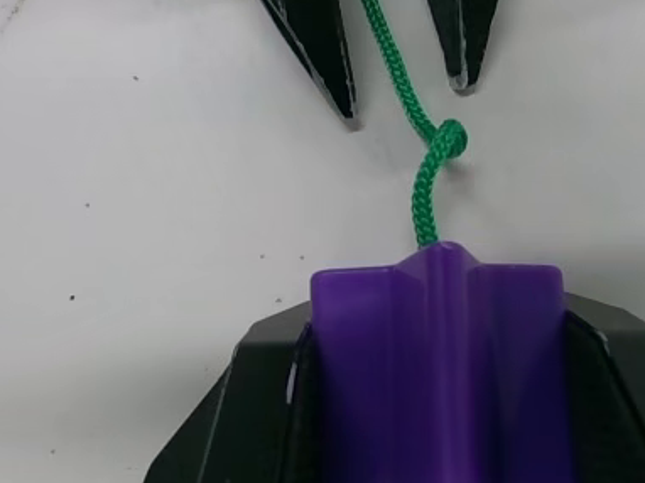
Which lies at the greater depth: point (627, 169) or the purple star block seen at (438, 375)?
Point (627, 169)
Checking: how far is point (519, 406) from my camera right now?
Roughly 76 millimeters
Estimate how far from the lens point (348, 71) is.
Roughly 107 millimeters
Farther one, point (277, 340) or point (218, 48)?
Point (218, 48)
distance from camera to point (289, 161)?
Roughly 109 millimeters
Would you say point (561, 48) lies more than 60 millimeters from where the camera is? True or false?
True
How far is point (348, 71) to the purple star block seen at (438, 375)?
Roughly 55 millimeters
